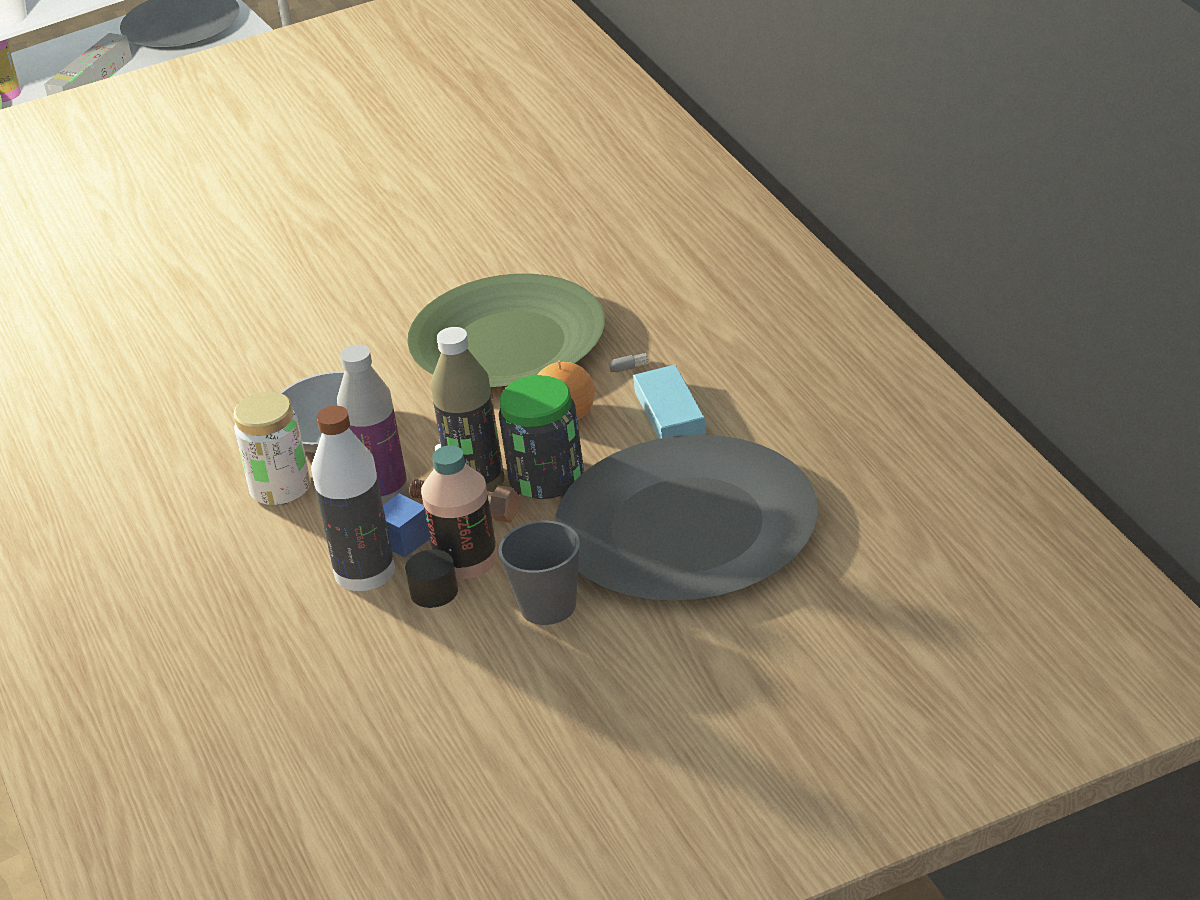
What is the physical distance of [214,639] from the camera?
2.476 m

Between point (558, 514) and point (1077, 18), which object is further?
point (558, 514)

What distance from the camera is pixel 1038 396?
2.606 m

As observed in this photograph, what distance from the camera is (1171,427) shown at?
2367 millimetres

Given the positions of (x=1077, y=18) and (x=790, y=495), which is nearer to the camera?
(x=1077, y=18)

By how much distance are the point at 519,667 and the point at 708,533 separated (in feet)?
0.828

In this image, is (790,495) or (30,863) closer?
(790,495)

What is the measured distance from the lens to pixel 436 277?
295.4 centimetres

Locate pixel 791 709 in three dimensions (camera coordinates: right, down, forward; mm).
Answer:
(174, 236, 2313)

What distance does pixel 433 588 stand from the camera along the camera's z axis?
2.466 m

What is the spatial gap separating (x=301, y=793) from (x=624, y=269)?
0.870 meters

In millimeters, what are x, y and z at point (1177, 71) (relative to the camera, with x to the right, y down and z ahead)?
(489, -320, 2153)

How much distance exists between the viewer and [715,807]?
2224mm

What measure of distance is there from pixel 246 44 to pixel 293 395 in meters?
0.894

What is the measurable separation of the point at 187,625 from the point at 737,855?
25.11 inches

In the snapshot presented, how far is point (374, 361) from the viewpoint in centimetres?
282.9

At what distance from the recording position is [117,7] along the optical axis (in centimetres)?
573.1
